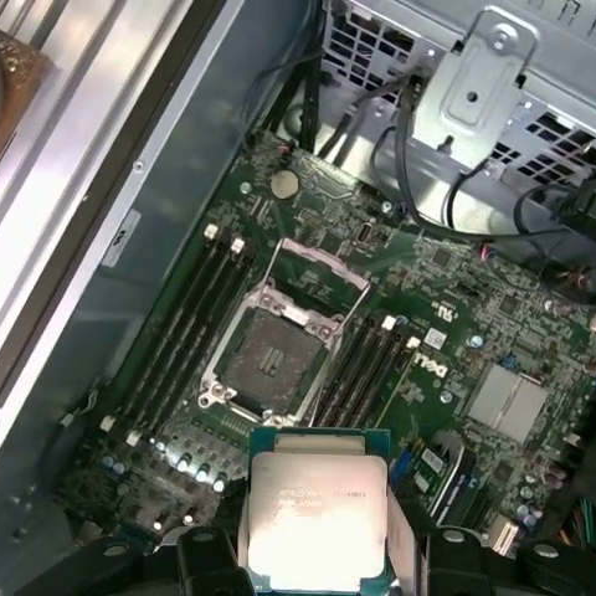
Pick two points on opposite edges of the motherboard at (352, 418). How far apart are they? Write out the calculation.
True size ≈ 30.5 cm
Opposite edges: (151, 314), (540, 515)
Size in pixels = √((540 - 151)² + (515 - 314)²) = 438 px
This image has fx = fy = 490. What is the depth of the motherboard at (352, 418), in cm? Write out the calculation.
Depth = focal length × true size / size in pixels = 490 × 30.5 / 438 = 34.1 cm
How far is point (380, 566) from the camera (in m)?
0.151
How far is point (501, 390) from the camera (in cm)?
33.8
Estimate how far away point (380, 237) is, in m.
0.341
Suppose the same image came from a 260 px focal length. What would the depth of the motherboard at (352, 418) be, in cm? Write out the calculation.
Depth = focal length × true size / size in pixels = 260 × 30.5 / 438 = 18.1 cm
